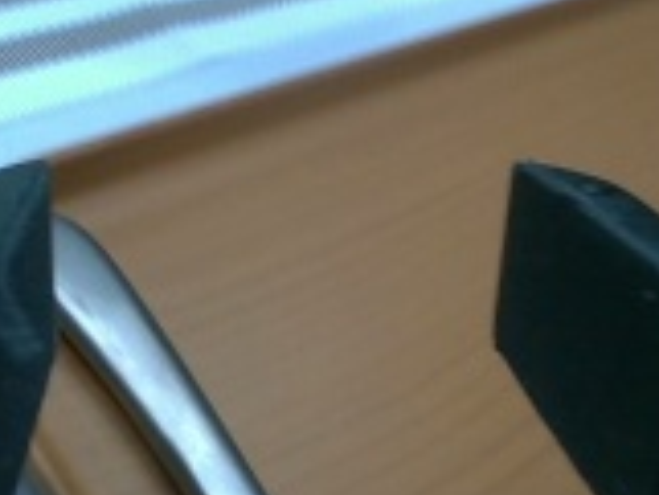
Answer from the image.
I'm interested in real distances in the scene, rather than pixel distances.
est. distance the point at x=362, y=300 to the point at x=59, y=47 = 3.9 inches
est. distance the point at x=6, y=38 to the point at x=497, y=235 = 5.1 inches
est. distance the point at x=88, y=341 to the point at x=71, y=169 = 1.5 inches
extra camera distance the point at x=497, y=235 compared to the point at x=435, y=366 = 1.4 inches
